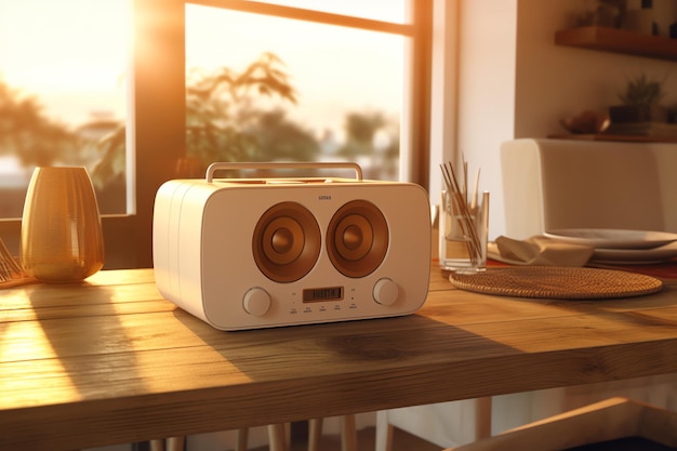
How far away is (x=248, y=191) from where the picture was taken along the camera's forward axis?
84 centimetres

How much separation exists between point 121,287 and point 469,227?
0.57 metres

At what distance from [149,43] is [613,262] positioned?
6.48 feet

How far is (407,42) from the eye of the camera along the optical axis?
3.59 meters

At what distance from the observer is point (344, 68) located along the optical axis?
11.2 ft

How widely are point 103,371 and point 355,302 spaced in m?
0.32

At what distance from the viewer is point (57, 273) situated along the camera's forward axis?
1177 millimetres

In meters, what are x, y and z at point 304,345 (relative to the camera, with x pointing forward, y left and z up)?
(0.79, 0.03, -0.12)

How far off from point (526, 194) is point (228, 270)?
2140 millimetres

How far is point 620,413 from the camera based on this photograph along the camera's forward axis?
3.23 ft

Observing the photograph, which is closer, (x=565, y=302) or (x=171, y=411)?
(x=171, y=411)

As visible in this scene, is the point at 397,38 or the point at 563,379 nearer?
the point at 563,379

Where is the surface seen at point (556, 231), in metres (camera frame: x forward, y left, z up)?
(1.72, -0.48, -0.01)

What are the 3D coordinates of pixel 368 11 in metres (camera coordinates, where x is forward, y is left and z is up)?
(3.43, -0.13, 0.95)

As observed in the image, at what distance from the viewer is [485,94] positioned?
11.5 ft

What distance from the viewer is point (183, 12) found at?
2.92 meters

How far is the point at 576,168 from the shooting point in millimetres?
2793

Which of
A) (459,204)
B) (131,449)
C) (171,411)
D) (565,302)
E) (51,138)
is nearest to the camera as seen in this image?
(171,411)

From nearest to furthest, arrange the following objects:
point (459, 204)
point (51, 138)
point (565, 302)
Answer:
point (565, 302), point (459, 204), point (51, 138)

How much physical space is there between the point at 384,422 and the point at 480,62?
2.05 meters

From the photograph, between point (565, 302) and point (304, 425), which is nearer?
point (565, 302)

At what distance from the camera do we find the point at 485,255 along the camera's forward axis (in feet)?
4.35

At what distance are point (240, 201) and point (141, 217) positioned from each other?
2.14 meters
